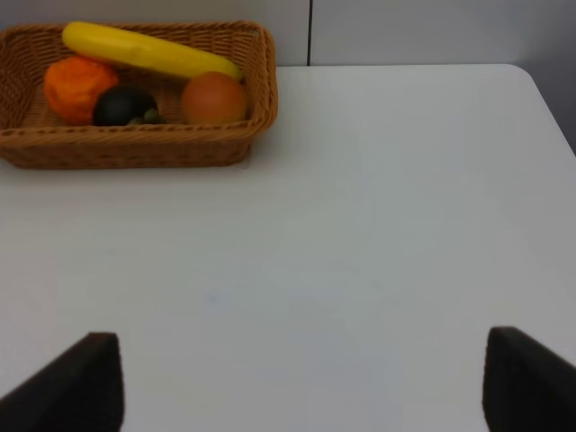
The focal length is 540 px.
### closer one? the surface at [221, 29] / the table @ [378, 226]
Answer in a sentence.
The table @ [378, 226] is closer to the camera.

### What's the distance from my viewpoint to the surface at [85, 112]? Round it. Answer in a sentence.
The camera is 0.52 meters from the surface at [85, 112].

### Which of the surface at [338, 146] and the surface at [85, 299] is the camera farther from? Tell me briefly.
The surface at [338, 146], by depth.

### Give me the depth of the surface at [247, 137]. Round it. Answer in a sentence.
I'd say 0.49 meters.

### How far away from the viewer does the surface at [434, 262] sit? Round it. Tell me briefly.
0.47 meters.

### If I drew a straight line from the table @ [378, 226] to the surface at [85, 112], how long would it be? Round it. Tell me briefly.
~0.30 meters

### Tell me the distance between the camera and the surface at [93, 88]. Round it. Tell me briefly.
0.52 meters.

